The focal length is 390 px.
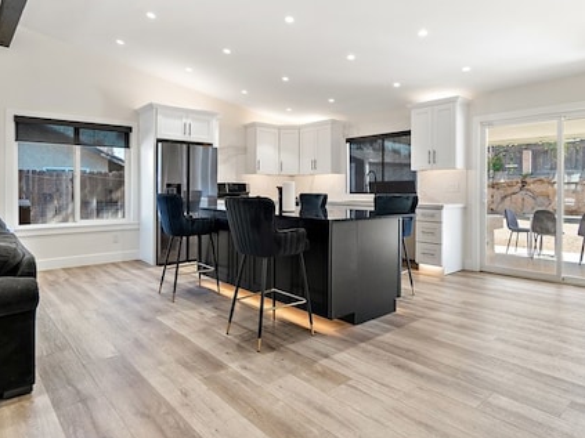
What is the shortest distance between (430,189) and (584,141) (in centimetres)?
195

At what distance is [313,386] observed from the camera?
2.28 m

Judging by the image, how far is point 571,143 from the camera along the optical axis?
4.51 m

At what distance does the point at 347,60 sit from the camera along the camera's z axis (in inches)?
180

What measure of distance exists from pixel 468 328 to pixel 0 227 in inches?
145

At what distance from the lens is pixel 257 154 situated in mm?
6957

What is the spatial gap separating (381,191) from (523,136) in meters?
2.17

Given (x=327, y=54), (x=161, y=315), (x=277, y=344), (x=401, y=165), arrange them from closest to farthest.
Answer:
(x=277, y=344) → (x=161, y=315) → (x=327, y=54) → (x=401, y=165)

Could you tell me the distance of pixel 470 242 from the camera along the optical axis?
17.6ft

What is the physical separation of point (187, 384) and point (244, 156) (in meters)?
5.32

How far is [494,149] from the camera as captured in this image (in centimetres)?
518

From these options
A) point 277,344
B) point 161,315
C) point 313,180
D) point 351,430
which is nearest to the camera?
point 351,430

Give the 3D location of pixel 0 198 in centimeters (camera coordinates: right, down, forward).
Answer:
(-370, -28, 513)

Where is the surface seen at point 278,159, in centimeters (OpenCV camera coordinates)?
(-24, -111, 720)

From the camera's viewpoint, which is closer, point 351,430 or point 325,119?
point 351,430

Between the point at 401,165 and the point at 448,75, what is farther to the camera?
the point at 401,165

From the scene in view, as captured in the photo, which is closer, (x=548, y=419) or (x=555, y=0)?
(x=548, y=419)

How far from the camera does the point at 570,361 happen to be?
254 cm

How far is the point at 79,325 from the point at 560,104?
5472 millimetres

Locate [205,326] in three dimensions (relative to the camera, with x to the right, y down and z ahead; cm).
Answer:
(-69, 86, 326)

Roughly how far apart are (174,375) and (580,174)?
4800 mm

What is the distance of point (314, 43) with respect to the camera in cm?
427

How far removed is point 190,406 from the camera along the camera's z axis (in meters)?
2.09
